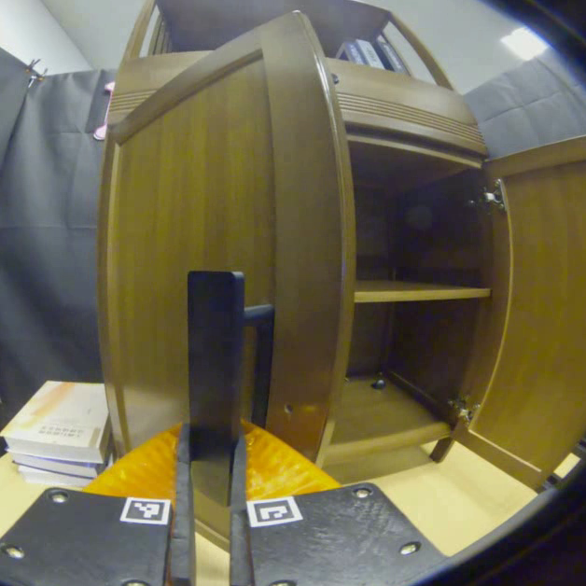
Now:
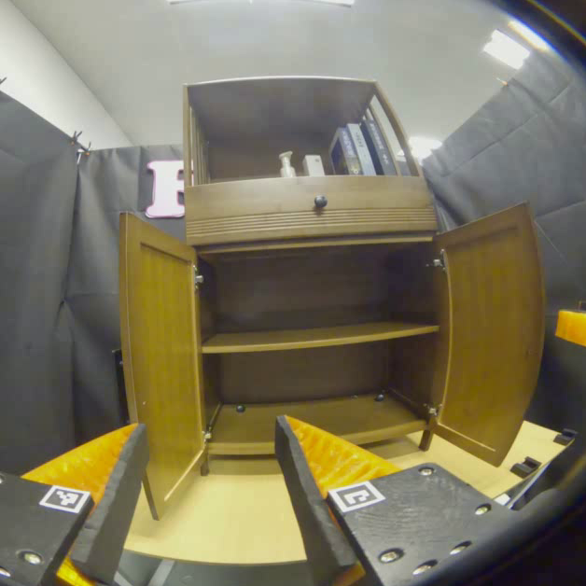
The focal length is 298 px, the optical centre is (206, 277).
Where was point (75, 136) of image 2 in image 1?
[31, 64]
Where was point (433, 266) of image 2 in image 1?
[482, 203]
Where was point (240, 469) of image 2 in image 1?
hidden
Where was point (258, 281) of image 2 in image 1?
hidden
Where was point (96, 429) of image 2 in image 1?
[21, 396]
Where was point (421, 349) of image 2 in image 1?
[455, 321]
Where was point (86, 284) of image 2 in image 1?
[13, 218]
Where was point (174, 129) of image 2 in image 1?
hidden
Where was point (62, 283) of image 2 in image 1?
out of view
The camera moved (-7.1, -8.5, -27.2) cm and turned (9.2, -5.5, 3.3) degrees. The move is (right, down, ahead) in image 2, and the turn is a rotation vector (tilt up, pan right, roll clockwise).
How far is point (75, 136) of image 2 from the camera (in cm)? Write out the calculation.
Match in image 1: (31, 64)
Lens distortion: too large to triangulate
Estimated depth ≈ 144.0 cm
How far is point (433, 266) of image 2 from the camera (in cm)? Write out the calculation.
Match in image 1: (482, 203)
Lens distortion: too large to triangulate
Estimated depth ≈ 55.7 cm
